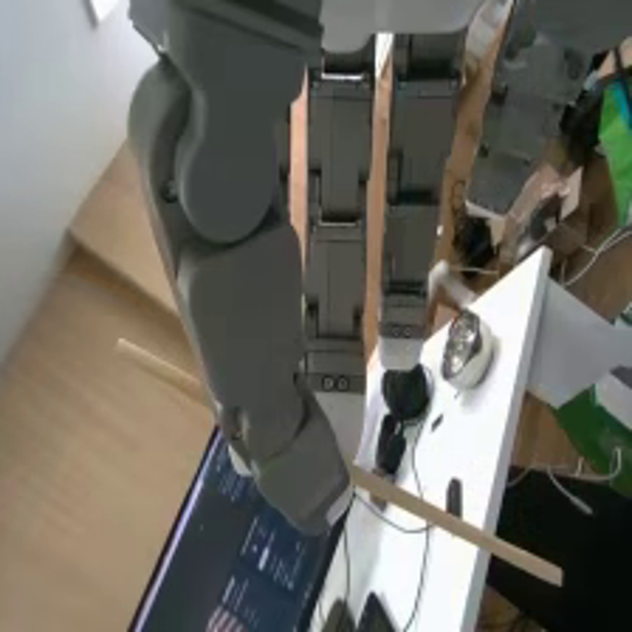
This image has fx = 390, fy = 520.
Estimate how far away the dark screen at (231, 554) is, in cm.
78.8
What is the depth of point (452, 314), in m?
2.189
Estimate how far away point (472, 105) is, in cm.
287.3
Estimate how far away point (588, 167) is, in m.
2.108
